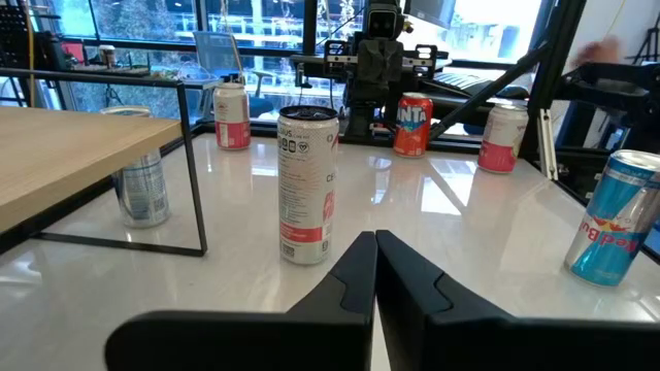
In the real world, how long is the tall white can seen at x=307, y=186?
close to 16.8 centimetres
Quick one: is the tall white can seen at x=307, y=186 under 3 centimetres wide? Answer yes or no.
No.
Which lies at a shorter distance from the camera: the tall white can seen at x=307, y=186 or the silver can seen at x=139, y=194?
It's the tall white can.
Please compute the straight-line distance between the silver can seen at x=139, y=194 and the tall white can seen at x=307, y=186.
Somewhere around 21.4 centimetres.
